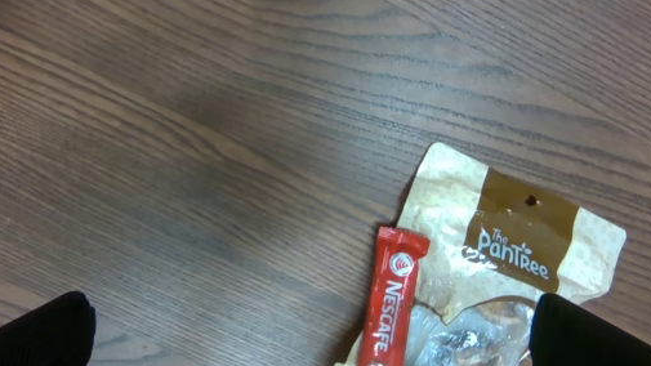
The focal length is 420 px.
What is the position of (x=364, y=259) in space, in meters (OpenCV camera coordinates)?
(0.027, 0.054, 0.298)

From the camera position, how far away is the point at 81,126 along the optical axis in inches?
10.47

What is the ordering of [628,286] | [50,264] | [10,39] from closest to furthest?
[10,39], [50,264], [628,286]

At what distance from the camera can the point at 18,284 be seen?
0.284m

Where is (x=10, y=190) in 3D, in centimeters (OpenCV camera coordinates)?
(-21.1, 0.5, 27.1)

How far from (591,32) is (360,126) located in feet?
0.538

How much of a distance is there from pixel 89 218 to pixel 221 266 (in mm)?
95

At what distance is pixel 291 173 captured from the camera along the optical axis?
282mm

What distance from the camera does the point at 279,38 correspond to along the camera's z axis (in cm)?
26.4

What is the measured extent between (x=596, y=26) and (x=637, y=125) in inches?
2.94

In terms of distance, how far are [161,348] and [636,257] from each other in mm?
350

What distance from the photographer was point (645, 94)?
0.288 meters

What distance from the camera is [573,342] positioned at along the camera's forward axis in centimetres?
7.8

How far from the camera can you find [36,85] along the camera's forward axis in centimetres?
25.9

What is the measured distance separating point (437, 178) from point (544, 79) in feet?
0.318

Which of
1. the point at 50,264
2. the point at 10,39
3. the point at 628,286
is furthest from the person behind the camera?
the point at 628,286

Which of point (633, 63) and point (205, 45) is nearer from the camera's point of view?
point (205, 45)

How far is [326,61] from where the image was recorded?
26.9 centimetres

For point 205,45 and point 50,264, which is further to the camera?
point 50,264

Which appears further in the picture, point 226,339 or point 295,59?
point 226,339

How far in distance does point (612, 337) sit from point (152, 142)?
10.28 inches

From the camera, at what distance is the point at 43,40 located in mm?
253

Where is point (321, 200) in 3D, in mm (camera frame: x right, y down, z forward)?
(-3, 12, 287)
